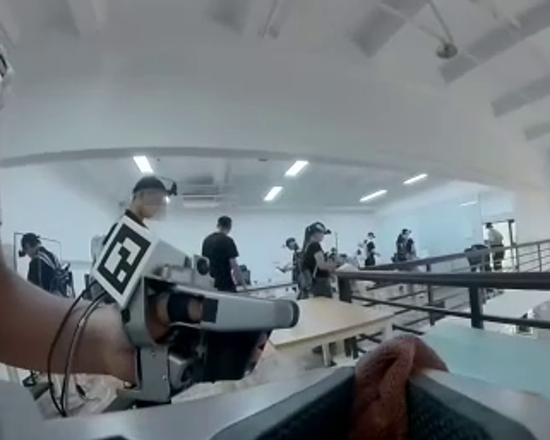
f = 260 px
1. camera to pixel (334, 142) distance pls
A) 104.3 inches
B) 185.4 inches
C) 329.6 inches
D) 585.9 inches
A)
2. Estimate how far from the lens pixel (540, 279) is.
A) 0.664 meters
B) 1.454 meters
A)
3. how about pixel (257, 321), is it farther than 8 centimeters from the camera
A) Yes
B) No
A)
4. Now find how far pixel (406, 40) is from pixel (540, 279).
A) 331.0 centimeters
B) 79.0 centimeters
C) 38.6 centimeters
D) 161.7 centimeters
A)
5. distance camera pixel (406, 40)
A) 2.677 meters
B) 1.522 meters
A)
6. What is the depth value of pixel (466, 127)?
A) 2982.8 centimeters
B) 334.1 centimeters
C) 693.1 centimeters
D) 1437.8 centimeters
B)
